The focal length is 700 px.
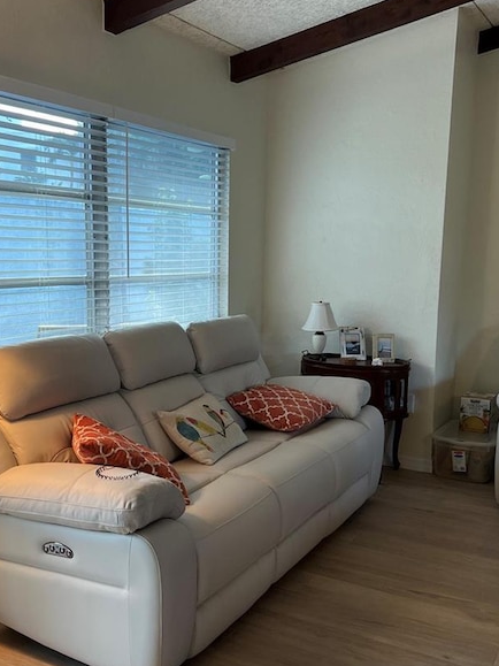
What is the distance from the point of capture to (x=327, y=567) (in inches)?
119

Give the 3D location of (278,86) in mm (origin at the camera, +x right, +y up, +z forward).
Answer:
(189, 1626, 4674)

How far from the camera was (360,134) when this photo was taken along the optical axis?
14.5 ft

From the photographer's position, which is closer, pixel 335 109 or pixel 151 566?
pixel 151 566

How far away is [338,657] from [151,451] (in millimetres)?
949

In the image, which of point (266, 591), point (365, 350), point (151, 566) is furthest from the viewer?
point (365, 350)

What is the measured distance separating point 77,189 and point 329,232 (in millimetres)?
1893

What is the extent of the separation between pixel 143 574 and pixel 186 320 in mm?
2299

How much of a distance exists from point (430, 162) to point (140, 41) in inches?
70.9

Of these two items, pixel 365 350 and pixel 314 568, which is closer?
pixel 314 568

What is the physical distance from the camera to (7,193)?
9.39ft

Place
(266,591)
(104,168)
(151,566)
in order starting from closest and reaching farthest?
(151,566), (266,591), (104,168)

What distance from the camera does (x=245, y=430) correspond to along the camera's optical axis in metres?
3.45

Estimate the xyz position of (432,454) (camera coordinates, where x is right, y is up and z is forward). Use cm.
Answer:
(111, -74, 430)

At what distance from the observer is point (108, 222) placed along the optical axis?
3.43 metres

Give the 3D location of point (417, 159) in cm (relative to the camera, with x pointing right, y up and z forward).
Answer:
(99, 103, 423)

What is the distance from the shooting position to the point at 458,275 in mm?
4603

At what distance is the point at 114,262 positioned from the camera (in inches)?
137

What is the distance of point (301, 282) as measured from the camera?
471 cm

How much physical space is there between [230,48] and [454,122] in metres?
1.39

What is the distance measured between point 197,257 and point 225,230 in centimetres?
32

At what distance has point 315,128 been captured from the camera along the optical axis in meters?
4.57

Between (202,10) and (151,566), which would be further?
(202,10)
